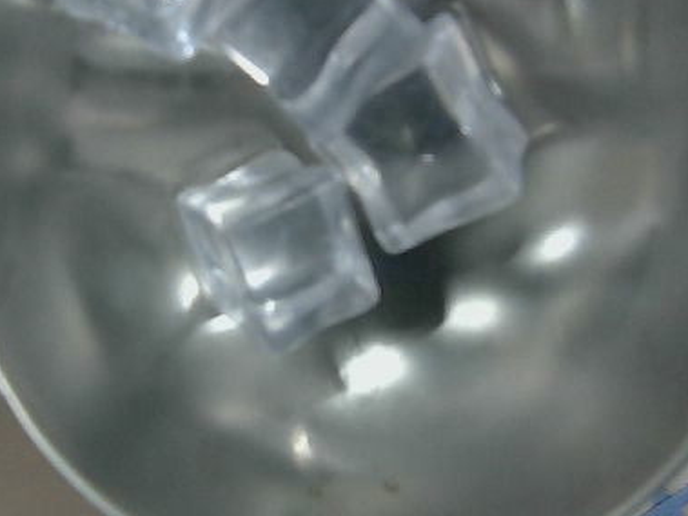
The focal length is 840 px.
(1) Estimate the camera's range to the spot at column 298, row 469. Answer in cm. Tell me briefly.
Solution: 12.1 centimetres.
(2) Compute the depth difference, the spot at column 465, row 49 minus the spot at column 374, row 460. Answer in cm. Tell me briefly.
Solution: I'd say 2.7 centimetres.
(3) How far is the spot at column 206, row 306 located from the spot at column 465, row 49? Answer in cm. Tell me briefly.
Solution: approx 6.3 centimetres
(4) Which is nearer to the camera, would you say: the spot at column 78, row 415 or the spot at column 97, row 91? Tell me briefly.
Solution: It's the spot at column 78, row 415.
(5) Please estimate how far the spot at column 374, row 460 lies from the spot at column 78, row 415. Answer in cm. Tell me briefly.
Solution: Close to 4.6 centimetres.
